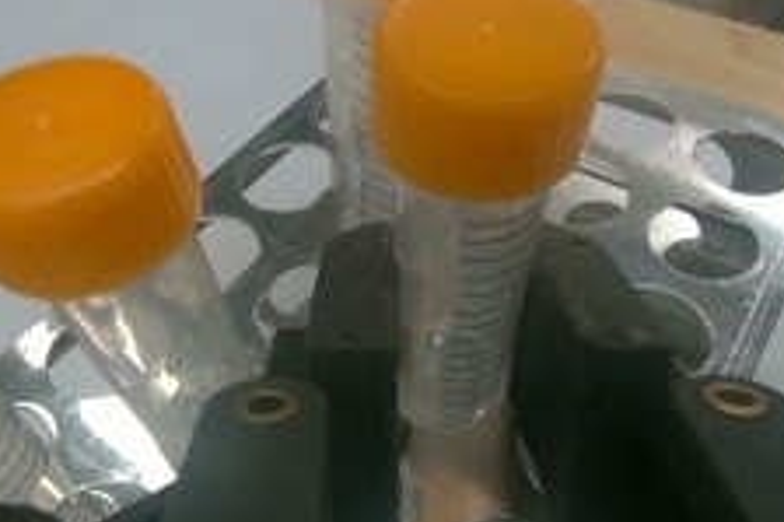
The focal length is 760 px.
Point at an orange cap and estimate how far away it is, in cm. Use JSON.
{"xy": [64, 176], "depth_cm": 5.9}
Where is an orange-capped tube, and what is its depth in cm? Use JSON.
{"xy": [488, 36], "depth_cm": 5.8}
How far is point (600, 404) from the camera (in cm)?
7.9
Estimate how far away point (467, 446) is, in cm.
9.3
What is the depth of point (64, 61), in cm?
6.8
